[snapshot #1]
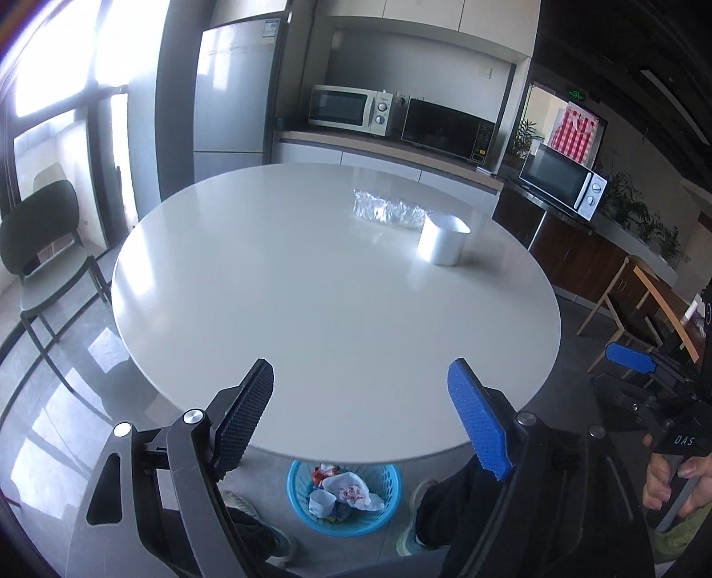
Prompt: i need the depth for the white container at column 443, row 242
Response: 14.1 inches, roughly.

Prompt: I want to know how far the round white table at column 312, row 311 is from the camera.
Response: Maybe 10.7 inches.

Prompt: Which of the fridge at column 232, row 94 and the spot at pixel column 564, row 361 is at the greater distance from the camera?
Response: I think the spot at pixel column 564, row 361.

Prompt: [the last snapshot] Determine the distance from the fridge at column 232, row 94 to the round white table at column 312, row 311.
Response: I'd say 55.4 inches.

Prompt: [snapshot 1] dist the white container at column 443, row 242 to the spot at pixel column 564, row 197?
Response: It's about 46.4 inches.

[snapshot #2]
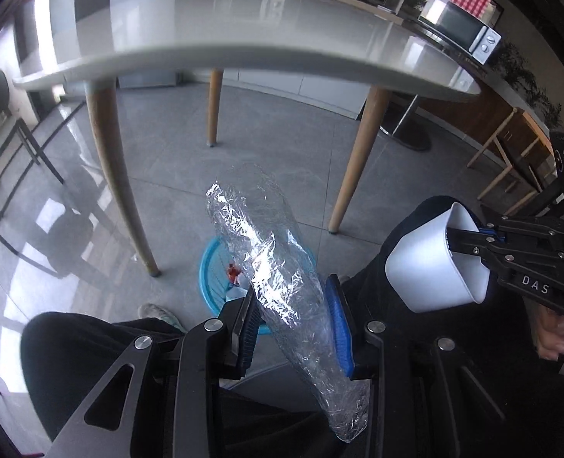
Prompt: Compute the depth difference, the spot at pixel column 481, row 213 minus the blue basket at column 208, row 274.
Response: The gap is 25.4 inches.

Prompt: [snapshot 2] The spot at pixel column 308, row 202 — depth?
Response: Looks like 37.3 inches.

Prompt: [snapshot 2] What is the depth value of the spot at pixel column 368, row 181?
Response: 42.1 inches or so.

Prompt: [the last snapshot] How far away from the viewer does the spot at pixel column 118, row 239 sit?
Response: The depth is 28.9 inches.

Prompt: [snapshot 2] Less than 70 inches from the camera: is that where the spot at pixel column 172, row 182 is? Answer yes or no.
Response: yes

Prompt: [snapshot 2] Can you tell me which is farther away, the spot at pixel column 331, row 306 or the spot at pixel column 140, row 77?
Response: The spot at pixel column 140, row 77.

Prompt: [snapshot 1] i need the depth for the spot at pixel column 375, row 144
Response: The depth is 44.7 inches.

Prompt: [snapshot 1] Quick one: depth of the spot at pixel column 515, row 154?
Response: It's about 57.4 inches away.

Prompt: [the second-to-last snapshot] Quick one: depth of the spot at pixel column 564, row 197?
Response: Its depth is about 39.6 inches.

